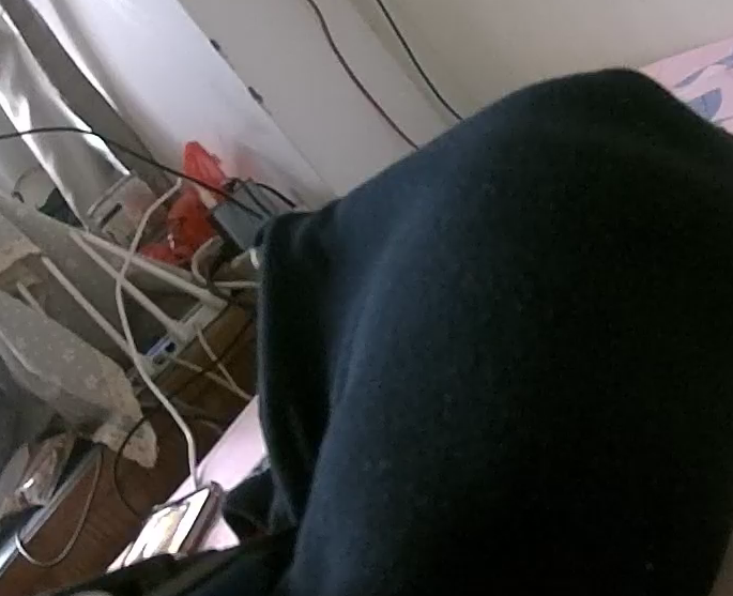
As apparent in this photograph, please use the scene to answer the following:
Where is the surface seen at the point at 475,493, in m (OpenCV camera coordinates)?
(0.016, 0.030, 0.119)

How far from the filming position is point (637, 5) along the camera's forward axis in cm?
54.8

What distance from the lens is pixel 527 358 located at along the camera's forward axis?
0.390 ft

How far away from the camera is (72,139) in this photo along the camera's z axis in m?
1.16

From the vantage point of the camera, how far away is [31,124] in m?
1.18

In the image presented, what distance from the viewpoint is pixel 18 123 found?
46.74 inches

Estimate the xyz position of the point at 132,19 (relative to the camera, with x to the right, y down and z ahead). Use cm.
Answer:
(-27.5, -31.4, 84.9)

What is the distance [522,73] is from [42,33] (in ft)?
2.43

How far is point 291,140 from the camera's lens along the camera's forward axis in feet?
2.53

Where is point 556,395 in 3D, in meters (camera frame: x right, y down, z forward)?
(0.029, 0.015, 0.119)

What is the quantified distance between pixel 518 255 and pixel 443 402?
2.6 cm

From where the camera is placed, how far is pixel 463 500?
11.9 centimetres

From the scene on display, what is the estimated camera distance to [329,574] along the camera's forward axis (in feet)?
0.39

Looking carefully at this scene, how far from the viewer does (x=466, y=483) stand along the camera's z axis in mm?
119
